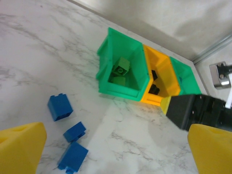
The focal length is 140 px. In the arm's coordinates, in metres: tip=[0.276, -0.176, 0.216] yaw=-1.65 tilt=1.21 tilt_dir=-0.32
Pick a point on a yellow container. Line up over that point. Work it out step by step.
Yellow container: at (165, 72)
Going straight down, the gripper lands at: (53, 163)
Error right in the picture ≈ 0.281 m
Error up in the picture ≈ 0.290 m
Picture right, in the arm's axes = (cos(yaw), sin(yaw)) = (cos(-1.65), sin(-1.65)) = (-0.079, -0.997)
Picture up, in the arm's axes = (-sin(yaw), cos(yaw)) = (0.997, -0.079)
Move = error right × picture right + error up × picture up = 0.281 × (-0.079, -0.997) + 0.290 × (0.997, -0.079) = (0.267, -0.303) m
Goal = tip + move = (0.276, -0.176) + (0.267, -0.303) = (0.543, -0.479) m
Length of the move = √(0.267² + (-0.303)²) = 0.404 m
Lined up already (within 0.02 m)? 0.404 ≥ 0.02, so no
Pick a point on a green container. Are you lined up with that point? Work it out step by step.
Green container: at (108, 54)
Going straight down, the gripper lands at: (53, 163)
Error right in the picture ≈ 0.052 m
Error up in the picture ≈ 0.225 m
Picture right, in the arm's axes = (cos(yaw), sin(yaw)) = (cos(-1.65), sin(-1.65)) = (-0.079, -0.997)
Picture up, in the arm's axes = (-sin(yaw), cos(yaw)) = (0.997, -0.079)
Move = error right × picture right + error up × picture up = 0.052 × (-0.079, -0.997) + 0.225 × (0.997, -0.079) = (0.220, -0.070) m
Goal = tip + move = (0.276, -0.176) + (0.220, -0.070) = (0.496, -0.246) m
Length of the move = √(0.220² + (-0.070)²) = 0.231 m
Lined up (within 0.02 m)? 0.231 ≥ 0.02, so no
